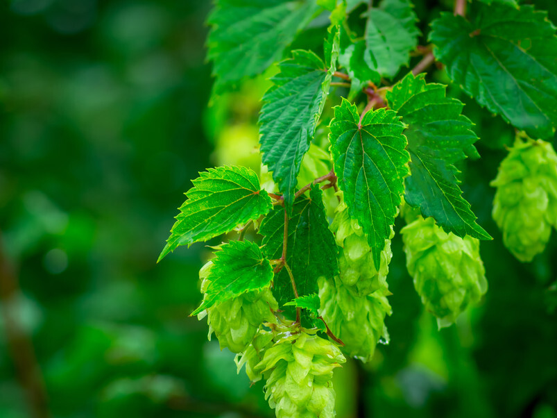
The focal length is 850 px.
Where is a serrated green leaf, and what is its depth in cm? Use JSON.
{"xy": [370, 169], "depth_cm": 26.6}
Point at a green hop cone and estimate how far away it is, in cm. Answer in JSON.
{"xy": [301, 387], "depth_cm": 26.1}
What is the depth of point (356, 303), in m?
0.280
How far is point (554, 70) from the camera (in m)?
0.307
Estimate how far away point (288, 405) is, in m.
0.263
